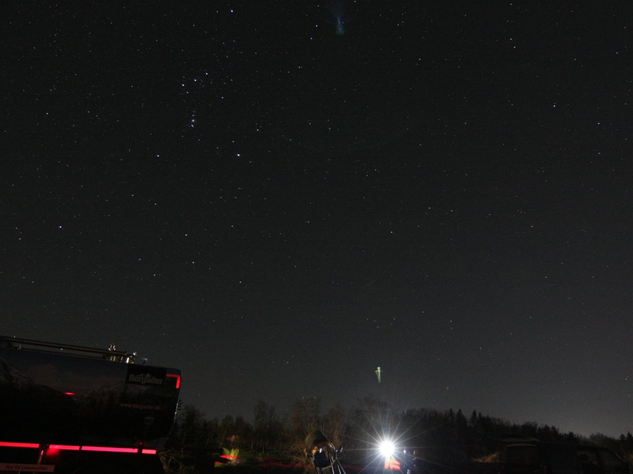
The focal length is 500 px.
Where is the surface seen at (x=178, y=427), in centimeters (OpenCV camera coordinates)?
(-863, 1216, 3268)

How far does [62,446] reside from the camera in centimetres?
986

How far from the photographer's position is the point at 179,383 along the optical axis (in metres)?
11.1

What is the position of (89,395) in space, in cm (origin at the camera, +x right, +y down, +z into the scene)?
(-443, 314, 1031)

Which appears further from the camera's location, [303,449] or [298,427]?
[298,427]

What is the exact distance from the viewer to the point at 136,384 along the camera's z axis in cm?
1065

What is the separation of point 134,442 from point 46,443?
151cm

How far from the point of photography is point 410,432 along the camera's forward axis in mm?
72963

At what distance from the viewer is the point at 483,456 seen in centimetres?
5215

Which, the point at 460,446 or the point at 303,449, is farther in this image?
the point at 460,446

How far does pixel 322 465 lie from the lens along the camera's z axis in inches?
485

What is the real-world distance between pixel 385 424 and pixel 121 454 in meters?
67.7

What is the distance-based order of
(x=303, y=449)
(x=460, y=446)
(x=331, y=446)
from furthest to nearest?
(x=460, y=446) > (x=303, y=449) > (x=331, y=446)

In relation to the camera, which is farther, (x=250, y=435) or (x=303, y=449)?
(x=250, y=435)

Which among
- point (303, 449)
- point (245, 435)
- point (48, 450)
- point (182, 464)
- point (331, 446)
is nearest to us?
point (48, 450)

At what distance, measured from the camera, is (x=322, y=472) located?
41.2 ft

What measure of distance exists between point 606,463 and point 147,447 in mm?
12536

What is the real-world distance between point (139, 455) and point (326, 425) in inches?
2159

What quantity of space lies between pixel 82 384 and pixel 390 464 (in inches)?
357

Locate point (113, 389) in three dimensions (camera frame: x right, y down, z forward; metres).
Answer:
(-4.04, 3.07, 10.45)

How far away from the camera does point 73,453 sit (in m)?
9.88

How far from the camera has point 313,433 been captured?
13.0 m

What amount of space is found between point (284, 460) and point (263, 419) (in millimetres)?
37868
